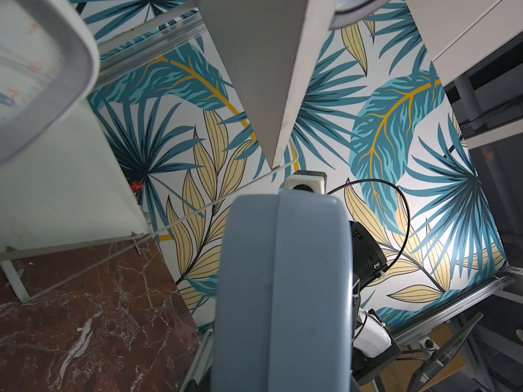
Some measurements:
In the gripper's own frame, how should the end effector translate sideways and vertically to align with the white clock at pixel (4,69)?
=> Left 108mm, up 95mm.
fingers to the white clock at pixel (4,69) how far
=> 154mm.
